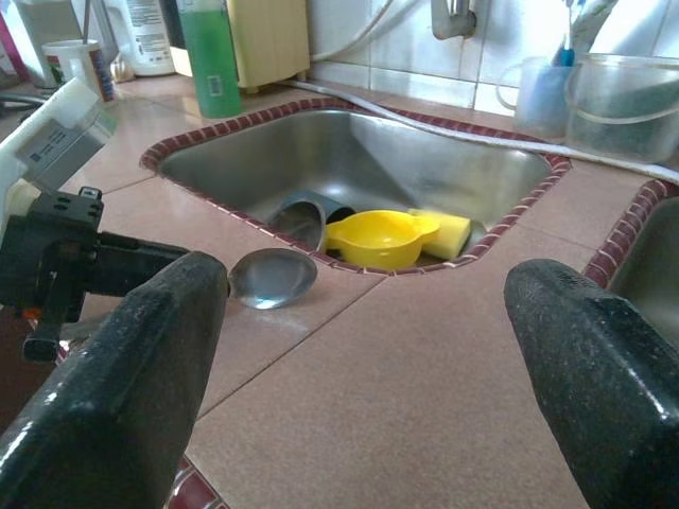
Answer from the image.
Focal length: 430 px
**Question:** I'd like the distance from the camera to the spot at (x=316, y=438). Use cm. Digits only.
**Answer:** 18.8

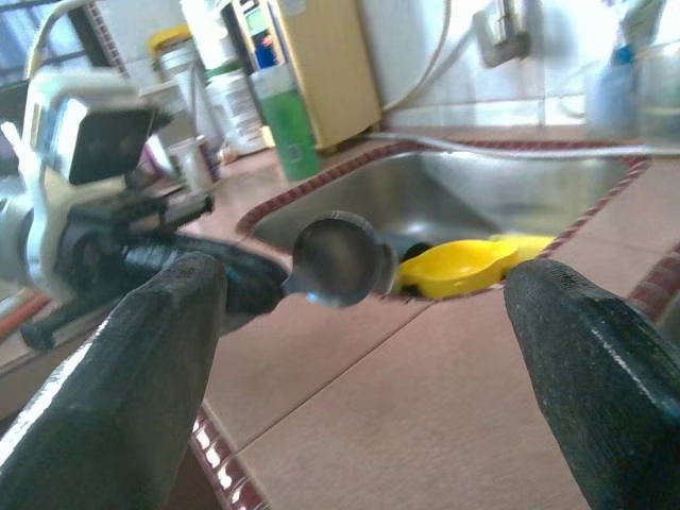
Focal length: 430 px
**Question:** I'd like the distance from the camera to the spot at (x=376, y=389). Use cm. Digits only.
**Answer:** 24.4

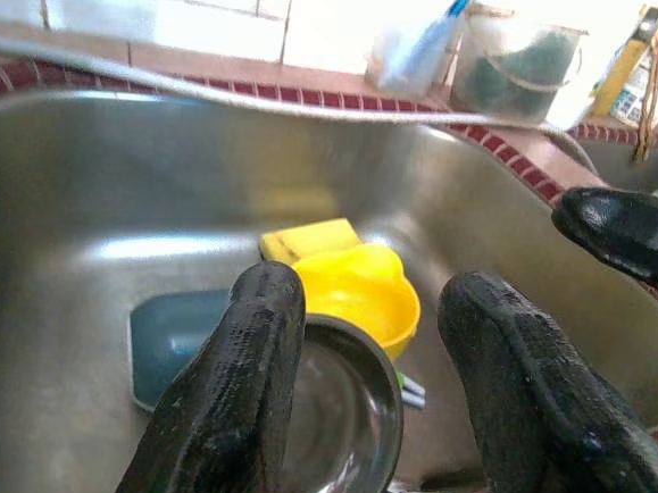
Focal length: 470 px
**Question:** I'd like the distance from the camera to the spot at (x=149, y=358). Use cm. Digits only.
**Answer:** 27.2

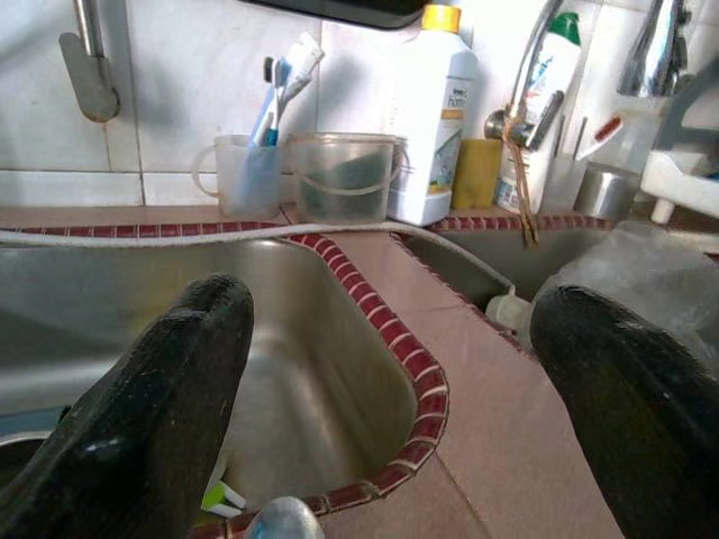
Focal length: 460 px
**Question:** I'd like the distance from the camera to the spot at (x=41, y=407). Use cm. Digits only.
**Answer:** 41.4

